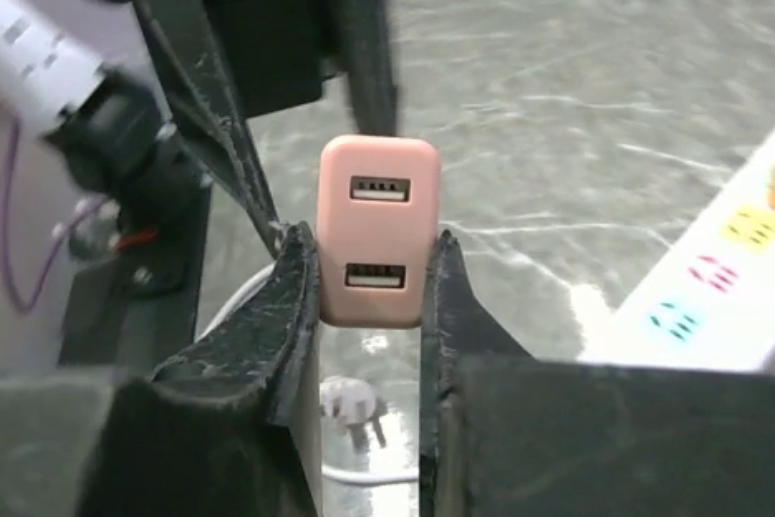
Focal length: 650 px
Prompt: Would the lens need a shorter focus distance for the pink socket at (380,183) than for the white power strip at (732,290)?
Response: Yes.

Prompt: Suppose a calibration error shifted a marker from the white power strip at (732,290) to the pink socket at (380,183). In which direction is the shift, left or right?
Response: Left.

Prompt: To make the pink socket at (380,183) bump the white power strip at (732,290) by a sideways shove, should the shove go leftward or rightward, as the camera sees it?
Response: Rightward.

